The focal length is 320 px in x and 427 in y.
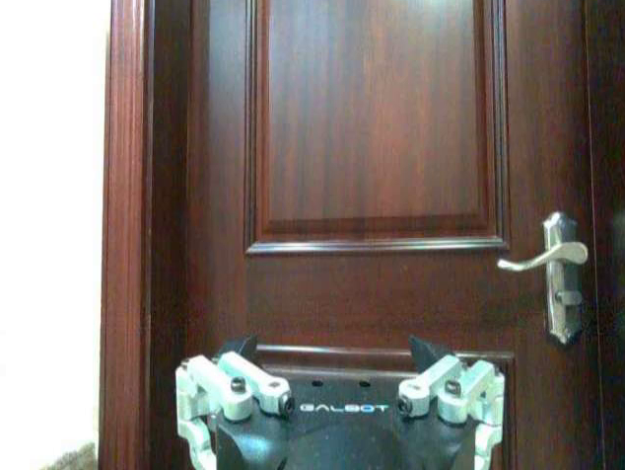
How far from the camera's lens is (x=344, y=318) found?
21.67 inches

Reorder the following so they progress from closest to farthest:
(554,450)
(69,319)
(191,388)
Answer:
(191,388)
(554,450)
(69,319)

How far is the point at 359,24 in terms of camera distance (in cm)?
57.0

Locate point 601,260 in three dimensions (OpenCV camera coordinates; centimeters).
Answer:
(42.7, 2.8, 46.0)

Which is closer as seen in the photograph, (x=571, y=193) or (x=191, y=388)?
(x=191, y=388)

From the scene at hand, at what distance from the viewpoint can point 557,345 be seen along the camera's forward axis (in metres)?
0.482

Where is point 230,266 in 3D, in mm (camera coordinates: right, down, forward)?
(-151, 42, 592)

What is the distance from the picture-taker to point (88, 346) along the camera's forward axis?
0.523 metres

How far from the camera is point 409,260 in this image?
1.749ft

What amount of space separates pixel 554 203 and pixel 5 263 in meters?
0.935

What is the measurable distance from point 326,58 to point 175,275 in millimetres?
398

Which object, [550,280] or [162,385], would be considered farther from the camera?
[162,385]

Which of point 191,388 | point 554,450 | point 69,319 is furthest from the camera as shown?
point 69,319

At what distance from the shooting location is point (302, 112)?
0.582 metres

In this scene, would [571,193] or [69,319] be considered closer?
[571,193]

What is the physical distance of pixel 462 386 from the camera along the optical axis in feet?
0.425

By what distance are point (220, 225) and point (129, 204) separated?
149 mm

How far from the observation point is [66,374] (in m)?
0.525

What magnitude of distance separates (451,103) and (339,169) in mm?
204

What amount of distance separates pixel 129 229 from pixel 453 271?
1.717 feet

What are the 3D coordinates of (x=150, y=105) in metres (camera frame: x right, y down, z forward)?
(-0.265, -0.159, 0.527)

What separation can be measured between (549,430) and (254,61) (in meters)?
0.676

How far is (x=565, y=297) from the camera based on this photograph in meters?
0.466
